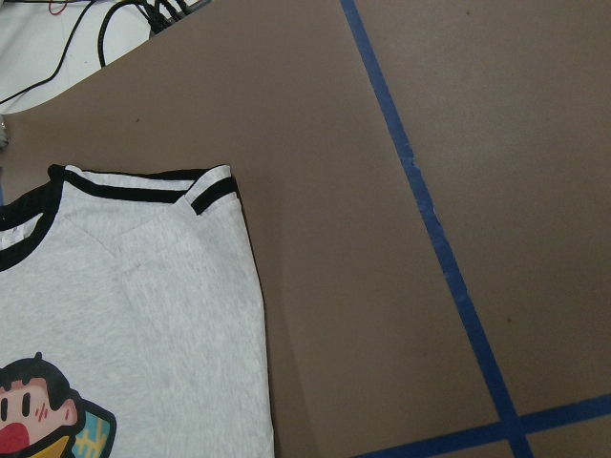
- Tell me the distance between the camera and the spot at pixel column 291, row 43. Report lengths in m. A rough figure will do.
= 0.37
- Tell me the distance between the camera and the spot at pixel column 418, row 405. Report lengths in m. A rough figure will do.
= 0.28
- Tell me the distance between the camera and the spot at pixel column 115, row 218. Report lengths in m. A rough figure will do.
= 0.39
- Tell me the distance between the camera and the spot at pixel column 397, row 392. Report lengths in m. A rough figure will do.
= 0.28
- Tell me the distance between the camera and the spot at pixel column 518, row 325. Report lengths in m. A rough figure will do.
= 0.27
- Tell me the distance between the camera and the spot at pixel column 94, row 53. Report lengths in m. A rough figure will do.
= 0.62
